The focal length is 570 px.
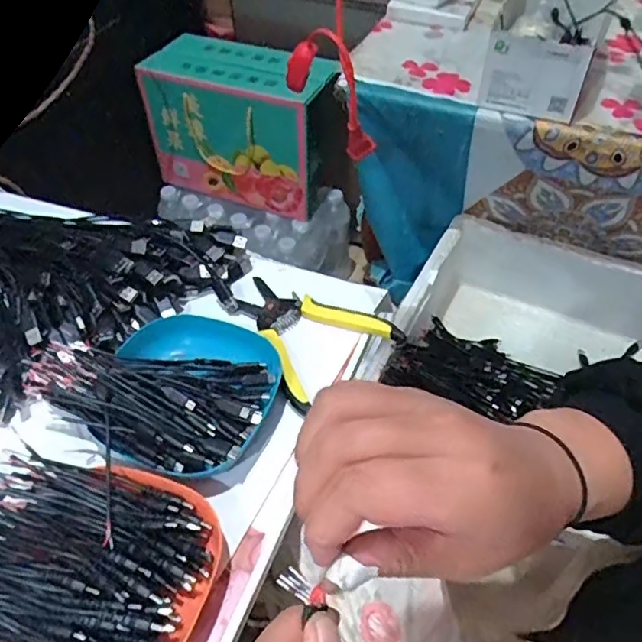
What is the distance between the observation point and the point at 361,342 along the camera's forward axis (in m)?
0.517

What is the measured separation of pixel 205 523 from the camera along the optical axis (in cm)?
38.6

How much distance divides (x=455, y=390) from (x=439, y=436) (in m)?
0.541

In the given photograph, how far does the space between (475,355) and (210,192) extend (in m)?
0.603

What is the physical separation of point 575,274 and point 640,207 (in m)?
0.160

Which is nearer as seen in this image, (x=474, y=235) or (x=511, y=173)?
(x=511, y=173)

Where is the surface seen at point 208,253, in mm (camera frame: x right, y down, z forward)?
(-107, -64, 540)

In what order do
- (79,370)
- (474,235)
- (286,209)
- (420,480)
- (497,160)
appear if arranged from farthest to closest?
(286,209) → (474,235) → (497,160) → (79,370) → (420,480)

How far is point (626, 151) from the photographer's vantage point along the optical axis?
704mm

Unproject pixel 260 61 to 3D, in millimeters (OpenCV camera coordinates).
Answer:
(-102, -435, 958)

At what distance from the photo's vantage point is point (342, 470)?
0.672ft

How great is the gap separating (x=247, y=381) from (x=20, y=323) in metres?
0.212

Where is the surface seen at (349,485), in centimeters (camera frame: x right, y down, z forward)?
(1.0, 5.8, 20.1)

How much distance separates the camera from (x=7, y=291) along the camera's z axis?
1.761 ft

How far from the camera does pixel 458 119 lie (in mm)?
751

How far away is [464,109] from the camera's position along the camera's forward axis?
73.9 centimetres

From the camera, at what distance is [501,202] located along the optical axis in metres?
0.863

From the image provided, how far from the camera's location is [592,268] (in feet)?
2.882

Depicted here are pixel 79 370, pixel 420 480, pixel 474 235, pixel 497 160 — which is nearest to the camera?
pixel 420 480

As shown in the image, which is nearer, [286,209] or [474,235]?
[474,235]

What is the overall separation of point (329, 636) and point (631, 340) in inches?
34.73

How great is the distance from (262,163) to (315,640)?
88.5cm

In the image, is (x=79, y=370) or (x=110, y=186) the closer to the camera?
(x=79, y=370)
